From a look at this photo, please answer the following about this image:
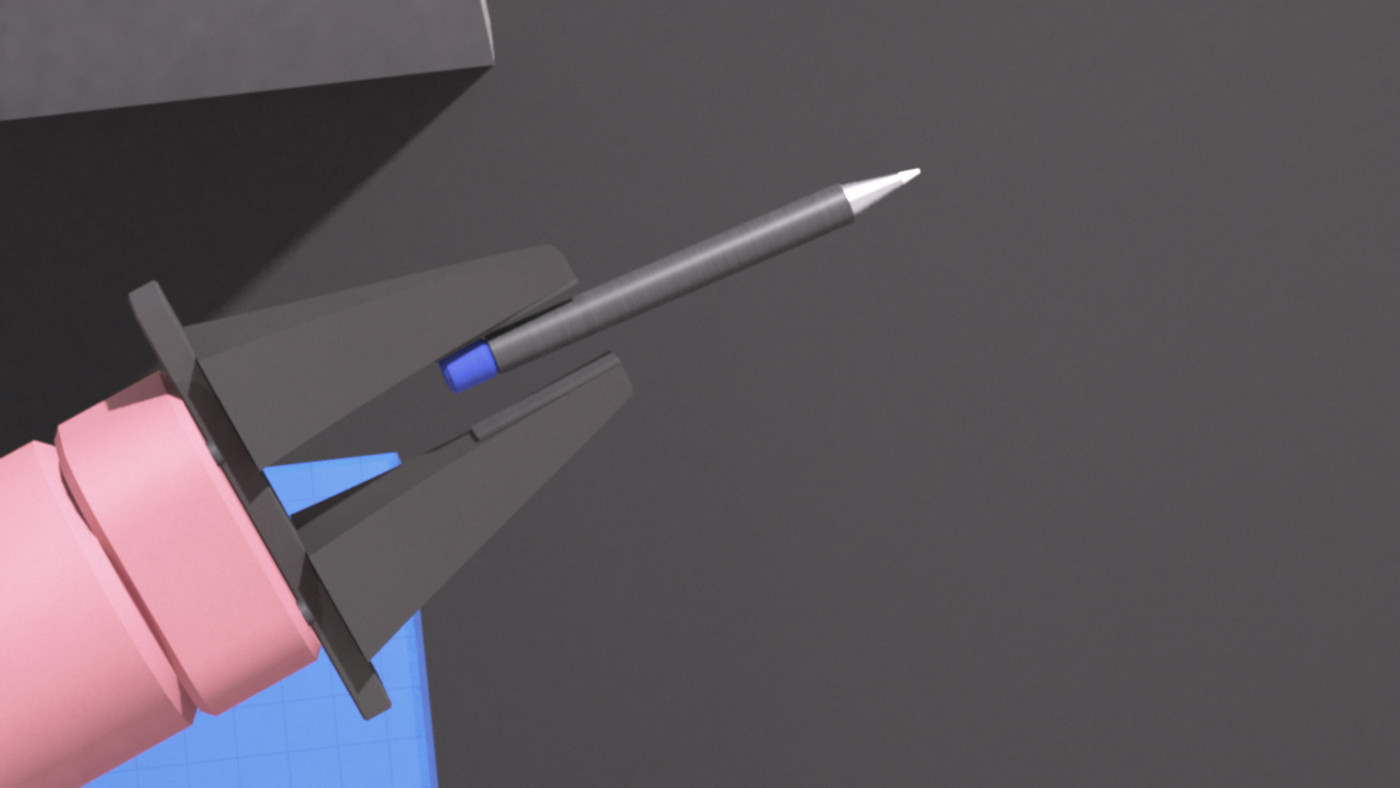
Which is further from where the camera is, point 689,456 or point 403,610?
point 689,456

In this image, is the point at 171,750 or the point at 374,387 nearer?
the point at 374,387

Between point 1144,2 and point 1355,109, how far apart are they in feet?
0.349

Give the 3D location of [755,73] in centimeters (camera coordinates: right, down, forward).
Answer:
(2.5, -14.5, 164.2)

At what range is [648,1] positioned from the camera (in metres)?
1.649

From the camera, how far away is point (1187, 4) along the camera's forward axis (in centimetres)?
164.7

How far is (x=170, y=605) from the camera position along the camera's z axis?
0.642 m

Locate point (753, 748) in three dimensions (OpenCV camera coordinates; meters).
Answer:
(0.023, 0.154, 1.585)

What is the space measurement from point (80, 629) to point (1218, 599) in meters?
1.020

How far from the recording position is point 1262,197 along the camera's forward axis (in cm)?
163.0

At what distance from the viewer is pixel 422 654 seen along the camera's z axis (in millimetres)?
862

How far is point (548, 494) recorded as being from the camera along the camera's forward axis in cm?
160.6

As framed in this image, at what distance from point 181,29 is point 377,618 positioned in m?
0.911

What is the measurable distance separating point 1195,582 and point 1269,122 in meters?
0.212

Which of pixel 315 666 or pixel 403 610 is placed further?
pixel 315 666

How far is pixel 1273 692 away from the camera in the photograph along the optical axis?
5.210 ft

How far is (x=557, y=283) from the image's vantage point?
2.186 ft
